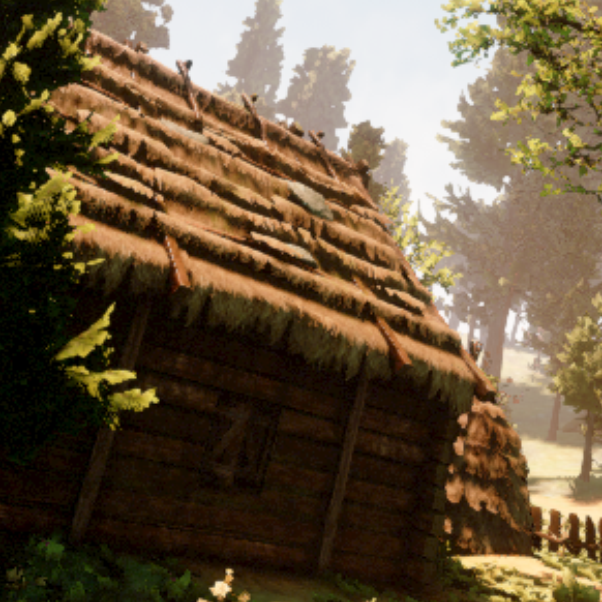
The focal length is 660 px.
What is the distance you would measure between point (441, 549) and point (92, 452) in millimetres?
7770

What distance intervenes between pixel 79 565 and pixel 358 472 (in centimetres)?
474

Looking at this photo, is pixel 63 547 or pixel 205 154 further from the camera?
pixel 205 154

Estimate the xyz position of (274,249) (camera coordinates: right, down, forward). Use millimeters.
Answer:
(-473, -835, 10224)

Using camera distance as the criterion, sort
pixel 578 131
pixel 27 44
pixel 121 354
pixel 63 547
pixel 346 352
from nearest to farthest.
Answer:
1. pixel 27 44
2. pixel 63 547
3. pixel 121 354
4. pixel 346 352
5. pixel 578 131

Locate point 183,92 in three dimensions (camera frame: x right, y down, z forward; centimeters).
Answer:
(-236, -416, 1251)

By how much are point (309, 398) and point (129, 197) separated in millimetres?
4021

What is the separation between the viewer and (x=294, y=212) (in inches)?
459

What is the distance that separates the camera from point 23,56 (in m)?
4.56

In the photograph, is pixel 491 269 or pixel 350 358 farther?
pixel 491 269

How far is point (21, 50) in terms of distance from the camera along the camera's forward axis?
15.1 feet

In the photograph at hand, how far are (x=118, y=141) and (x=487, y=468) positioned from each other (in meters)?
9.27

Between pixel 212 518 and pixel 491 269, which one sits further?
pixel 491 269

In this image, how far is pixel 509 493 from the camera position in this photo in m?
14.0

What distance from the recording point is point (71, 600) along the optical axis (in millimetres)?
7178

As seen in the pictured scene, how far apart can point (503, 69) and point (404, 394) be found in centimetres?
7751

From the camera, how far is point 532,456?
63.2 metres

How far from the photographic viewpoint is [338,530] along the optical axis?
1082cm

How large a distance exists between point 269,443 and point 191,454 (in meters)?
1.37

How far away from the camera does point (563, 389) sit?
4299 cm

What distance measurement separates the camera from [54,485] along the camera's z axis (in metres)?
7.92

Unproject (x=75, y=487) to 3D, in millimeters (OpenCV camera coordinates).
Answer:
(-2800, 2247, 8088)

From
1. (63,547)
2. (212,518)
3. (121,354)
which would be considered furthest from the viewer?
(212,518)
